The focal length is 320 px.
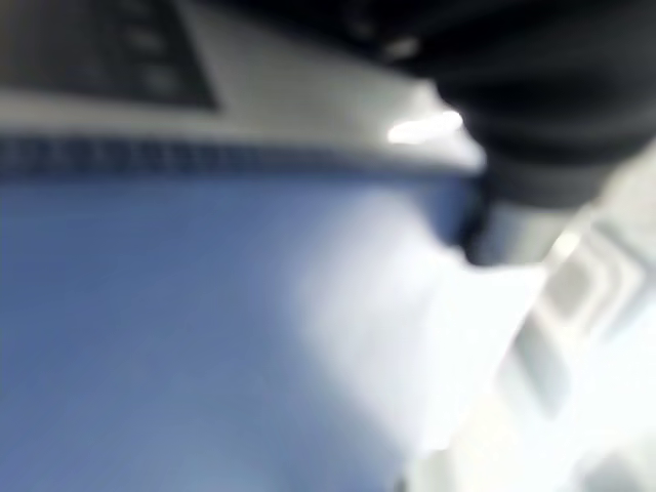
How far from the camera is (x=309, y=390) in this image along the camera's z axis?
90 millimetres

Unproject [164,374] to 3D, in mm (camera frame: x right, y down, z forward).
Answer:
(-35, 23, 66)

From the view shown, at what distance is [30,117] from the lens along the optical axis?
0.150 feet

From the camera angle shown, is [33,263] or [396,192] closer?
[33,263]

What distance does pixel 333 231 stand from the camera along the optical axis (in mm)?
72

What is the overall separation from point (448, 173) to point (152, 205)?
0.217ft

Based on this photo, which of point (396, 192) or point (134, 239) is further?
point (396, 192)

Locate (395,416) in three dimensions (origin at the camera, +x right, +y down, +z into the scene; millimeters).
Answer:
(22, 57, 120)

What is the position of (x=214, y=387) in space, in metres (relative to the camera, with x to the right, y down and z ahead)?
(-0.027, 0.028, 0.073)

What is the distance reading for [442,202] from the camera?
8.3 centimetres

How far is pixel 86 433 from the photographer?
0.205 feet

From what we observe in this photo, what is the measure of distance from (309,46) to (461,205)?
0.054 metres

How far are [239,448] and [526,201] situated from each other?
0.095 m

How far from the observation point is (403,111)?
0.267 feet

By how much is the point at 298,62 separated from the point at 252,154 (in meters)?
0.026

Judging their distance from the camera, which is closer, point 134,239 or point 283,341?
point 134,239

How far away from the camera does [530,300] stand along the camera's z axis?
5.67 inches

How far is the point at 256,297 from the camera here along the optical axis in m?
0.069

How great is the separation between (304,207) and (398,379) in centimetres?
7.3

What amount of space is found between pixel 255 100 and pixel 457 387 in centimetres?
12.9

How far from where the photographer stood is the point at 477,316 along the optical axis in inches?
4.65
